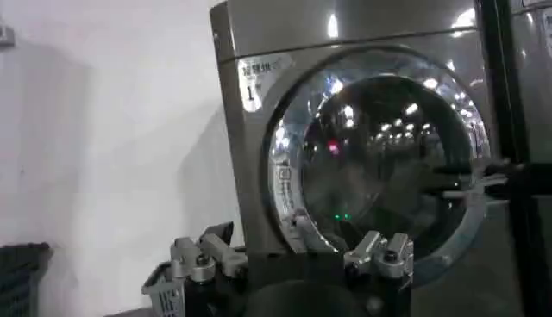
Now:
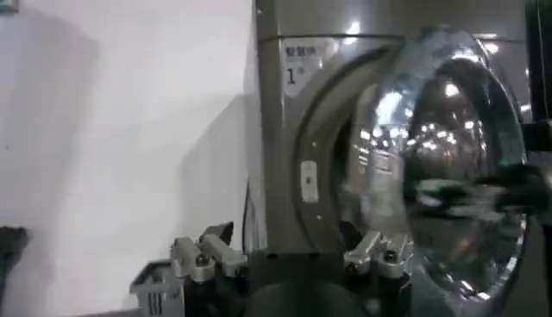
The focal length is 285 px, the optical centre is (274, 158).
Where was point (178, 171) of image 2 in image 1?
[177, 178]
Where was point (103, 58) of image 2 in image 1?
[96, 79]
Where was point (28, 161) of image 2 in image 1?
[41, 182]
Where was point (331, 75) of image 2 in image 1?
[289, 86]
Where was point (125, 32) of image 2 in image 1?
[113, 51]
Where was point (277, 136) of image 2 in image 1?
[243, 149]
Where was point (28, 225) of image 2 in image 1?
[49, 239]
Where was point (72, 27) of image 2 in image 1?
[65, 53]
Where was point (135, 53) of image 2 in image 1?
[125, 71]
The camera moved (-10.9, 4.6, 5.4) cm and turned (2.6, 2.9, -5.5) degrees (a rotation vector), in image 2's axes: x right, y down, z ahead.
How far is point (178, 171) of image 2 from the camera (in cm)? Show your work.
Same point in image 1: (177, 178)
Lens distortion: small
Without the rotation = (177, 178) rotated by (-2.6, -2.9, 5.5) degrees = (158, 181)
Parallax in x = 158 - 178 = -20 px
Pixels from centre = 158 - 274 = -116 px
Depth = (focal length * move right - pixels from centre * move ahead) / parallax = (285 * (-10.9) - (-116) * 5.4) / (-20) = (-3106.5 - (-626.4)) / (-20) = -2480.1 / (-20) = 124.0 cm
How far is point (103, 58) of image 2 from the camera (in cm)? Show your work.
Same point in image 1: (96, 79)
Lens distortion: small
Without the rotation = (96, 79) rotated by (-2.6, -2.9, 5.5) degrees = (86, 73)
Parallax in x = 86 - 103 = -17 px
Pixels from centre = 86 - 274 = -188 px
Depth = (focal length * move right - pixels from centre * move ahead) / parallax = (285 * (-10.9) - (-188) * 5.4) / (-17) = (-3106.5 - (-1015.2)) / (-17) = -2091.3 / (-17) = 123.0 cm
